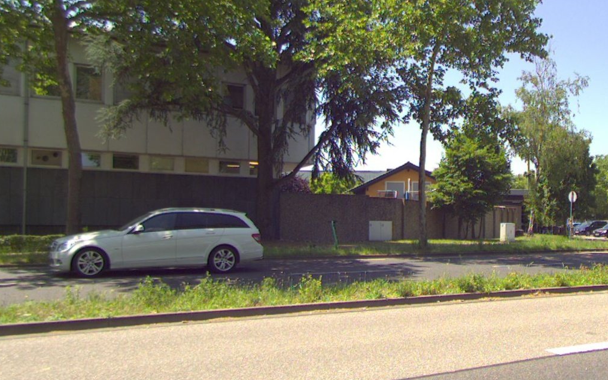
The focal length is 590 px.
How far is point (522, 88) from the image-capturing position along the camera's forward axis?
1668 inches

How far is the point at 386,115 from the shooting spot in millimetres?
24463

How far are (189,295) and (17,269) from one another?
6445mm

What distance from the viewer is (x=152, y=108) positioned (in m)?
27.0

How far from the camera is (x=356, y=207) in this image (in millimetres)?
31094

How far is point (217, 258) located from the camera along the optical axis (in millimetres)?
13947

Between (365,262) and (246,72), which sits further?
(246,72)

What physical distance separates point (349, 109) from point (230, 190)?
7504 millimetres

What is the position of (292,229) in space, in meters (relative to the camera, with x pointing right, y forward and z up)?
(-0.47, 29.86, -1.90)

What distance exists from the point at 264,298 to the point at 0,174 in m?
20.1

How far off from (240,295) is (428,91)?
43.2 ft

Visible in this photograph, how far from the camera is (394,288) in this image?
9.64m

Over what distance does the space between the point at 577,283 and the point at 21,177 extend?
71.6 feet

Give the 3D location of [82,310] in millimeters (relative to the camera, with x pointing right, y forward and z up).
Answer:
(-2810, 8049, -1504)

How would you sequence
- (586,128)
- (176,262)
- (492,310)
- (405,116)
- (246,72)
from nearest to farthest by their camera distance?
(492,310), (176,262), (405,116), (246,72), (586,128)

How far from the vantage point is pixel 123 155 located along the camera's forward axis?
30.9 meters

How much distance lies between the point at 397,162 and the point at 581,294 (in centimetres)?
5430

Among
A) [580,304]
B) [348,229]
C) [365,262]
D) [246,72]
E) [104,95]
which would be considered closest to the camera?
[580,304]

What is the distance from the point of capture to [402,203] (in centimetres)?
3415

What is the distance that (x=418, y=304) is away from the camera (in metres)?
8.76

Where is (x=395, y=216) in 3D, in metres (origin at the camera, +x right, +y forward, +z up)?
(5.34, 33.90, -1.48)

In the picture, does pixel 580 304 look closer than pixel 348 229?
Yes

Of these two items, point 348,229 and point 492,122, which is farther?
point 348,229
